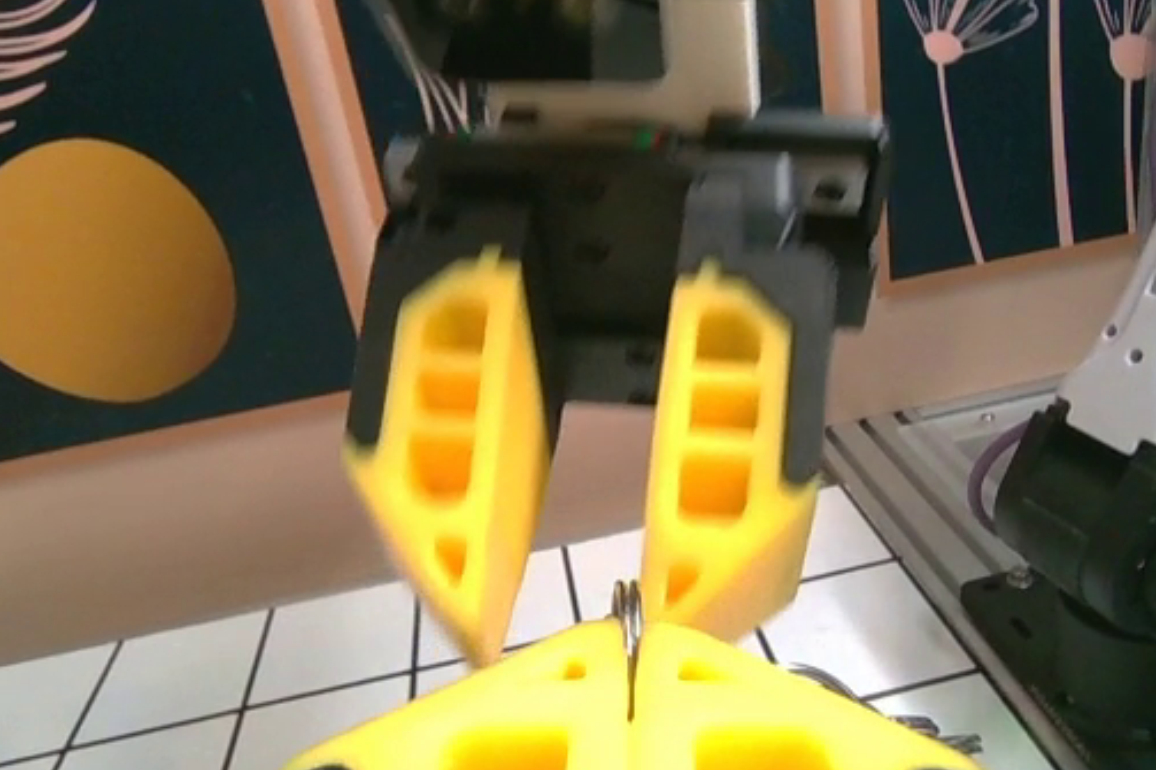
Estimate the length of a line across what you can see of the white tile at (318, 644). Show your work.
Actual size ≈ 9.3 cm
Edge pixels: (263, 656), (411, 624)
Size in the image = √((411 − 263)² + (656 − 624)²) = 151 px
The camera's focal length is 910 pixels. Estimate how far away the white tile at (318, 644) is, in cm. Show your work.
Depth = focal length × actual size ÷ size in the image = 910 × 9.3 ÷ 151 = 56.0 cm
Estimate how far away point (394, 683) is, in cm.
52.4
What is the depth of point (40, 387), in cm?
61.8
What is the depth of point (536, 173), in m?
0.165
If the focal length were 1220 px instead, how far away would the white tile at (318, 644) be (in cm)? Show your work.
Depth = focal length × actual size ÷ size in the image = 1220 × 9.3 ÷ 151 = 75.1 cm
